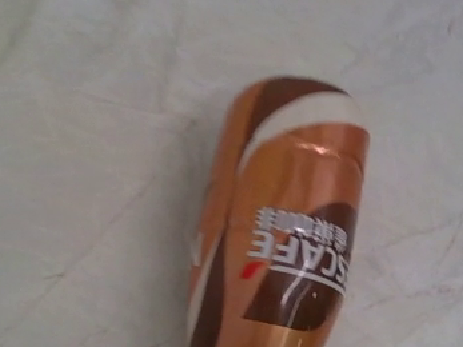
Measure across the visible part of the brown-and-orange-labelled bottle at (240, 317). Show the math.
Physical size ≈ 4.8 cm
Opposite edges: (188, 309), (329, 331)
Apparent size = sqrt((329 - 188)^2 + (331 - 309)^2) = 143 px
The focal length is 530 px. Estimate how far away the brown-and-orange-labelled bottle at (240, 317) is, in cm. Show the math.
Depth = focal length * physical size / apparent size = 530 * 4.8 / 143 = 17.8 cm
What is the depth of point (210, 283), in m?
0.17
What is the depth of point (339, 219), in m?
0.18
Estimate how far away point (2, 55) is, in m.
0.24
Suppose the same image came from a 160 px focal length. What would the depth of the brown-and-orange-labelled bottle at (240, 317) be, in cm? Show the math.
Depth = focal length * physical size / apparent size = 160 * 4.8 / 143 = 5.4 cm
